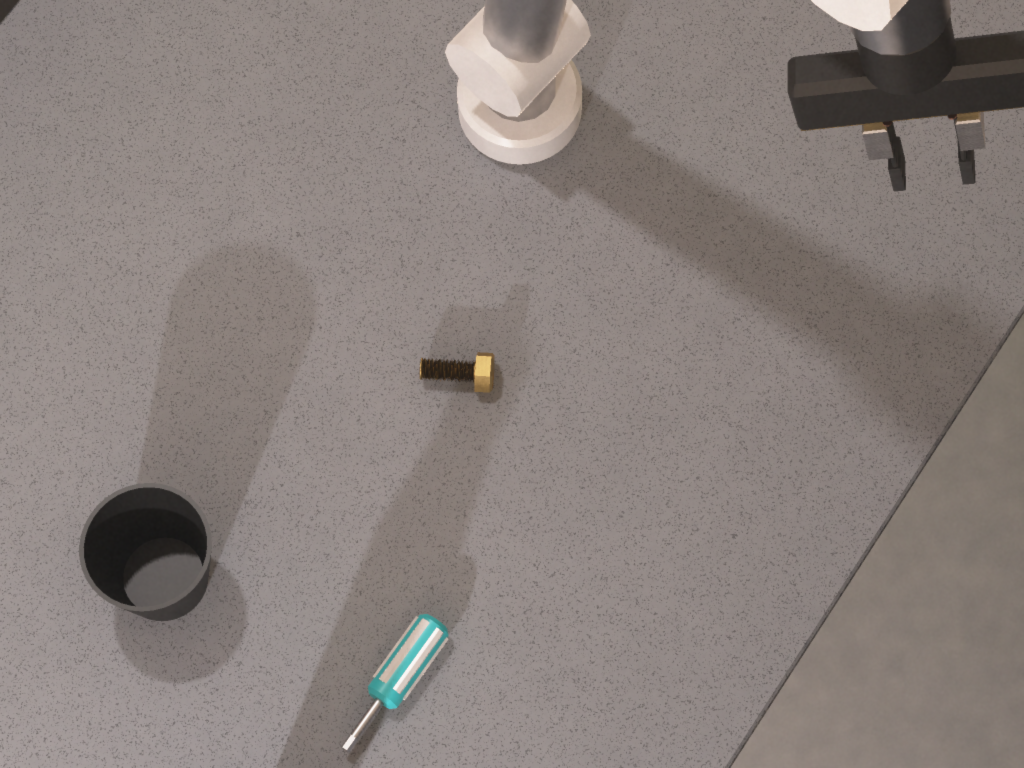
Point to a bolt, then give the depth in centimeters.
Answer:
(462, 371), 162.2 centimeters

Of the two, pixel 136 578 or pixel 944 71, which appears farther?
pixel 136 578

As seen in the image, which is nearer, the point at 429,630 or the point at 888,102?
the point at 888,102

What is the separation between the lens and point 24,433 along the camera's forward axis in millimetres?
1632

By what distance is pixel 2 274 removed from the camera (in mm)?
1671

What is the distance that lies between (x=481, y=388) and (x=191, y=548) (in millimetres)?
223

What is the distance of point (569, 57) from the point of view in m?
1.61

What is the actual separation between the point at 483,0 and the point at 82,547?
50.7 centimetres

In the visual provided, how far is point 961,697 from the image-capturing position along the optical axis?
8.012 feet

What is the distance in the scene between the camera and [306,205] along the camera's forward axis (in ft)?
5.53

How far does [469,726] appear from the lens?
5.113ft

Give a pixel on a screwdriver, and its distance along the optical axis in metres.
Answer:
[402,669], 1.547 metres

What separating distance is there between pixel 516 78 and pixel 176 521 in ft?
1.21

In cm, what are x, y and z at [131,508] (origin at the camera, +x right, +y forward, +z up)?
(-24.8, 155.6, -8.1)

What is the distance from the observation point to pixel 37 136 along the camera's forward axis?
5.600 feet

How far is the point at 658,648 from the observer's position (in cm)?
157.4

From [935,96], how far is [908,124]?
46.6 cm

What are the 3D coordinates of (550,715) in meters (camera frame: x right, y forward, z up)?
(0.025, 1.560, -0.217)

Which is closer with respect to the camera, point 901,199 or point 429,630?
point 429,630
